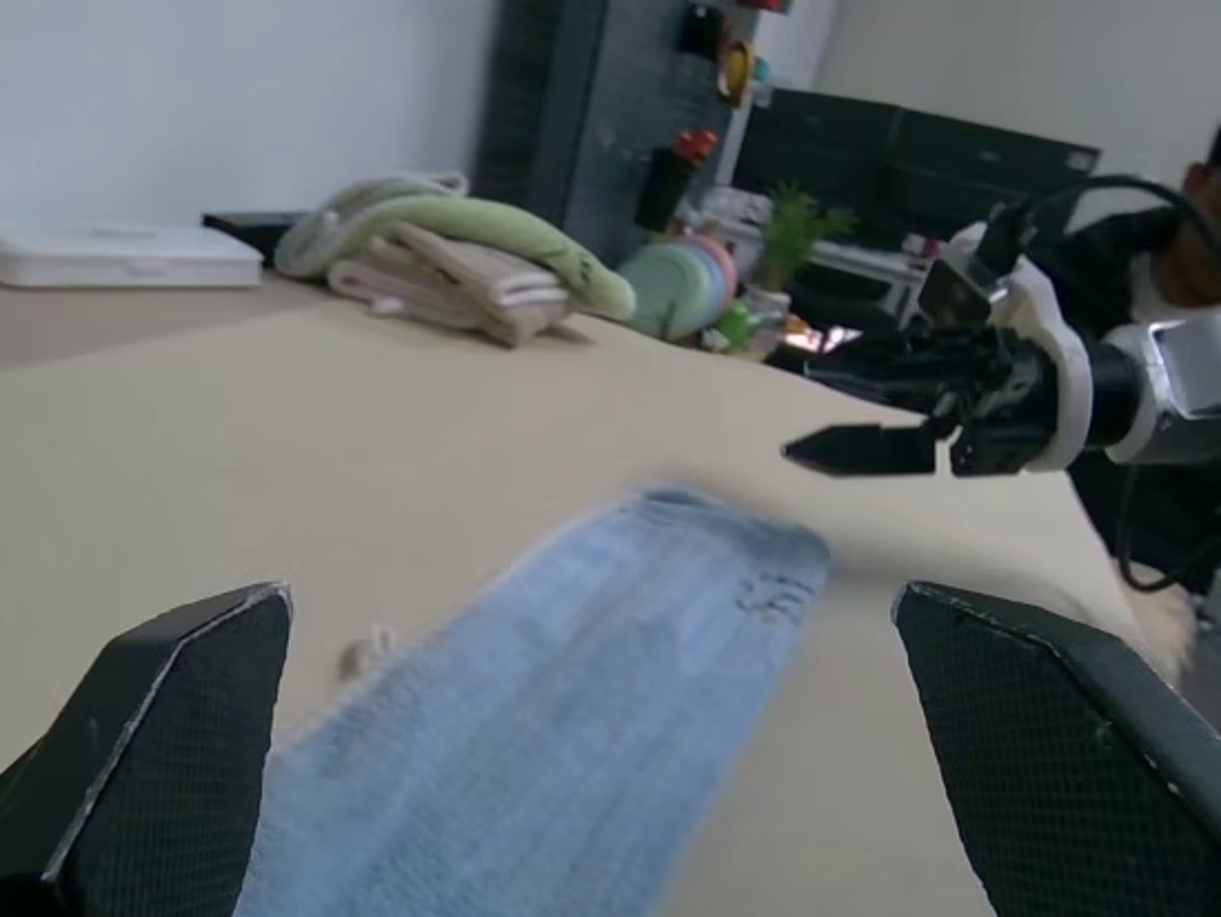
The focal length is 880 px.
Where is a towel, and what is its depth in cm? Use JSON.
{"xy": [473, 833], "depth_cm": 21.3}
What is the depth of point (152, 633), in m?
0.080
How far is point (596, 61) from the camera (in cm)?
112.8
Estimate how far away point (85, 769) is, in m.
0.062
